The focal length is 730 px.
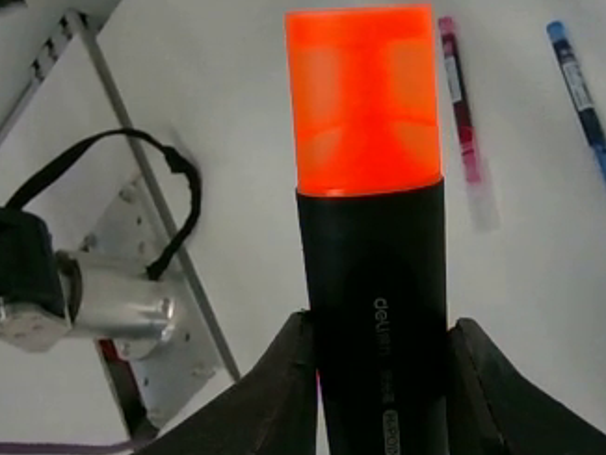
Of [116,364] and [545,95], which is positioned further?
[116,364]

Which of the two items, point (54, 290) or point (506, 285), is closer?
point (506, 285)

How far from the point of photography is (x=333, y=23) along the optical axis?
4.92 inches

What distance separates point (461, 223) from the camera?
432mm

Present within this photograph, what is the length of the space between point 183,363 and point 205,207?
0.404 feet

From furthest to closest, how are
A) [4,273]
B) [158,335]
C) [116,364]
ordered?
[116,364], [158,335], [4,273]

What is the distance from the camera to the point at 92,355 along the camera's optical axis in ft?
2.228

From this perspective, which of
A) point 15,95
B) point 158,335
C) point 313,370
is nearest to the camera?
point 313,370

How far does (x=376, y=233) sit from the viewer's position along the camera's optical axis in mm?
131

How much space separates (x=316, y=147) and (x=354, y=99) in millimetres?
11

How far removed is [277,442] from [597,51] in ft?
1.185

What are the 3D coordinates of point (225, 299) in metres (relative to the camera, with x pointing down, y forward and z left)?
(0.055, 0.568, 0.057)

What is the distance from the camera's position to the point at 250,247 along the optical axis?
558 millimetres

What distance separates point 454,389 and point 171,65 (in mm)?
581

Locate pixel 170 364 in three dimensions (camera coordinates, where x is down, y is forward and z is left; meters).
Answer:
(0.108, 0.593, 0.103)

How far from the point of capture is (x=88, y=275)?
1.827ft

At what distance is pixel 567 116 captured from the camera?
1.287 feet

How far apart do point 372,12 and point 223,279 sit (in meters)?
0.460

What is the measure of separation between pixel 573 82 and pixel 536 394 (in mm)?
329

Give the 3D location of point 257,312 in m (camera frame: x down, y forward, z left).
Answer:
(0.062, 0.542, 0.032)

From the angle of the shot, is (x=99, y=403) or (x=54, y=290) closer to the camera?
(x=54, y=290)

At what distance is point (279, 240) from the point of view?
53.6 centimetres

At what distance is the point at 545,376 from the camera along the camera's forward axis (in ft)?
1.256
